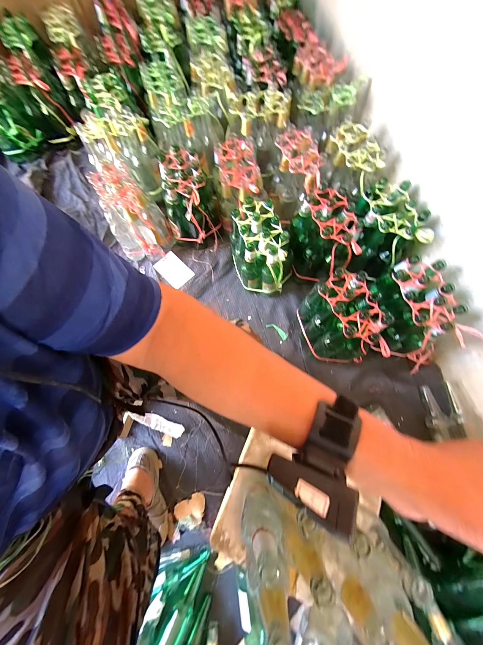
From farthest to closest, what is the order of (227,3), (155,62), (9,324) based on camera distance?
(227,3), (155,62), (9,324)

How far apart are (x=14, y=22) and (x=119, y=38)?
40.8cm

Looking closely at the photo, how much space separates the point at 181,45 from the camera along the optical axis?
0.841m

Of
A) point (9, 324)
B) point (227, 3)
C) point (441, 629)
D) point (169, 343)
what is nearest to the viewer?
point (9, 324)

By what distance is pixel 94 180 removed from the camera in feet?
2.389

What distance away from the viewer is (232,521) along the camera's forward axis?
18.63 inches

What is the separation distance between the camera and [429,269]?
64.7 cm

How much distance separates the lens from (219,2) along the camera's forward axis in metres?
0.917

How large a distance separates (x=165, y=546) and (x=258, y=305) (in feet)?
2.707

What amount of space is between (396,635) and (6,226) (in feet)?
1.908

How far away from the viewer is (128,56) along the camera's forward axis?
833 millimetres

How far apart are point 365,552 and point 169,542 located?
2.148 feet

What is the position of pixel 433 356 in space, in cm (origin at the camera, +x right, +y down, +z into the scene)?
(64.8, 11.5, 73.7)

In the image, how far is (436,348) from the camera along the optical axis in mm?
727

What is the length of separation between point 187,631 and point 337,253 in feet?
3.776

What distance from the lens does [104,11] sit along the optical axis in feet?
2.743

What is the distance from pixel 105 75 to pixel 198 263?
0.712 metres

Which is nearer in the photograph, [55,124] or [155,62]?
[155,62]

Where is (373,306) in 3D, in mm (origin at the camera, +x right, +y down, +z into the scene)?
(365, -44, 606)

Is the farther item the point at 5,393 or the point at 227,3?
the point at 227,3

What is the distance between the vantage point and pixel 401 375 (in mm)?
773

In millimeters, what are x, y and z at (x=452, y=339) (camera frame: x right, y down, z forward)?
(670, 53, 696)

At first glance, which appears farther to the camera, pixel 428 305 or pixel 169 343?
pixel 428 305
